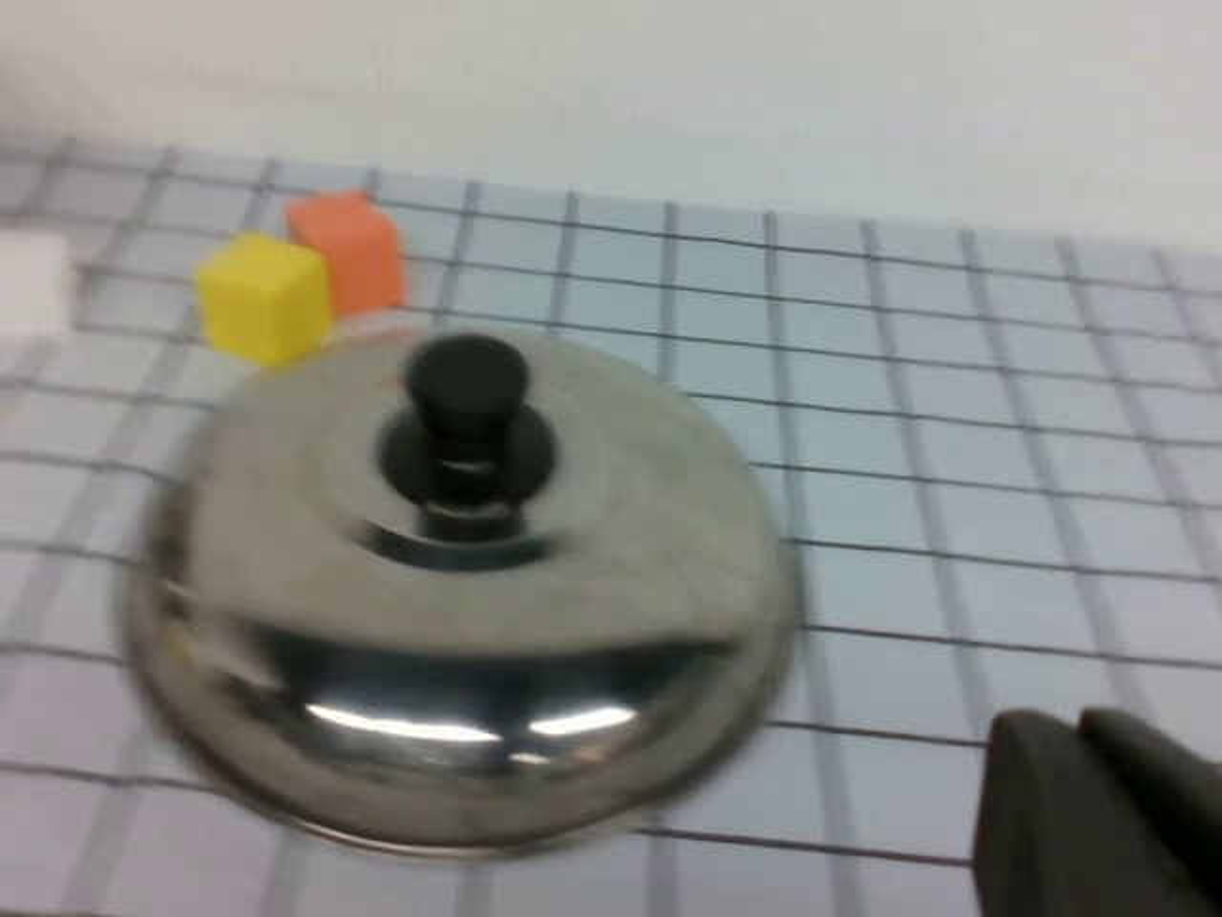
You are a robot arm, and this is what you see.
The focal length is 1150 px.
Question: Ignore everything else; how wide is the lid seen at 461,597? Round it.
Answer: 20 centimetres

